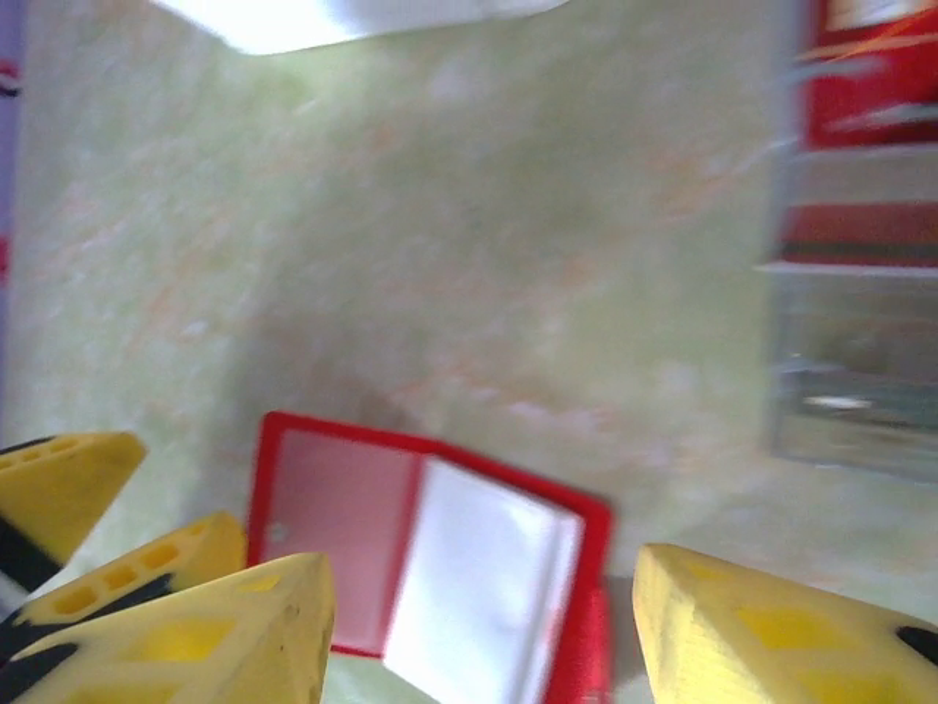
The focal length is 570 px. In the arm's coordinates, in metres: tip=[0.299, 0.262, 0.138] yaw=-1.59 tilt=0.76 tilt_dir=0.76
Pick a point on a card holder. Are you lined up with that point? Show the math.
Card holder: at (425, 558)
Where the gripper would land if it went straight down: (683, 477)
Error right in the image ≈ -0.105 m
Error up in the image ≈ -0.039 m
Image right, in the arm's axes = (cos(yaw), sin(yaw)) = (cos(-1.59), sin(-1.59)) = (-0.019, -1.000)
Image up, in the arm's axes = (-sin(yaw), cos(yaw)) = (1.000, -0.019)
Move = error right × image right + error up × image up = -0.105 × (-0.019, -1.000) + (-0.039) × (1.000, -0.019) = (-0.037, 0.106) m
Target = tip + move = (0.299, 0.262) + (-0.037, 0.106) = (0.262, 0.368) m
Length of the move = √((-0.037)² + 0.106²) = 0.112 m
Lined up (within 0.02 m)? 0.112 ≥ 0.02, so no
